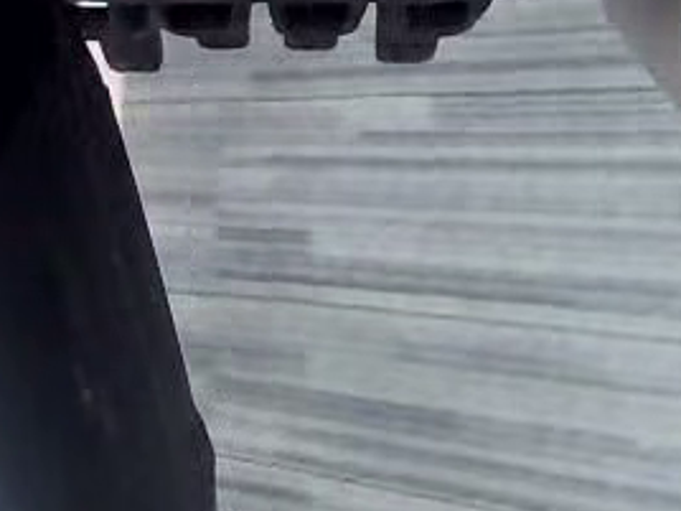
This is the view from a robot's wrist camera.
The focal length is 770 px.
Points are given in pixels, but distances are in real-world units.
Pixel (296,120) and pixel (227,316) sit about 17.9 centimetres from each other.
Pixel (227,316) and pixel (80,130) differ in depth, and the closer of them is pixel (80,130).
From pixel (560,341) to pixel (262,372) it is 23.3 centimetres.
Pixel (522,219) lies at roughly 58.2 centimetres from the camera.
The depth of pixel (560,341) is 57.7 centimetres.
